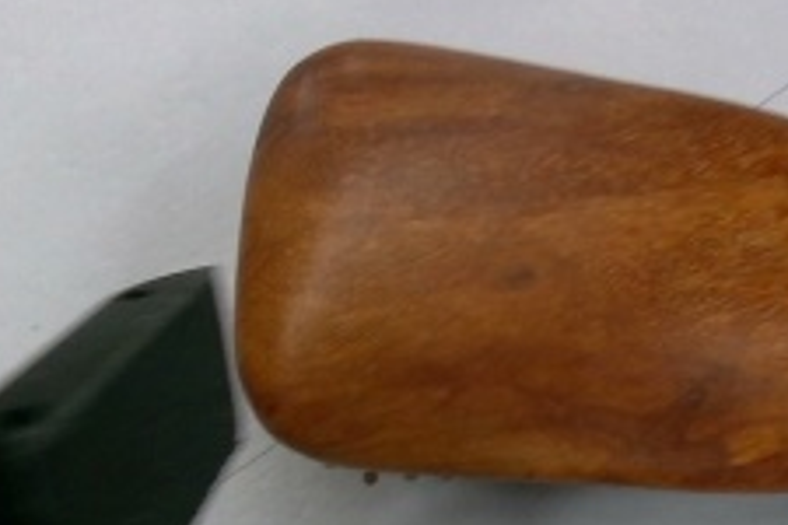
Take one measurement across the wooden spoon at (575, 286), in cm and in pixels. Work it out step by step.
Actual span ≈ 8.0 cm
Edges: (544, 476), (609, 82)
Apparent span = sqrt((609 - 544)^2 + (476 - 82)^2) = 399 px
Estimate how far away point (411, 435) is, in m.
0.129
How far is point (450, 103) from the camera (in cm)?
14.0
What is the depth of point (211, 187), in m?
0.186
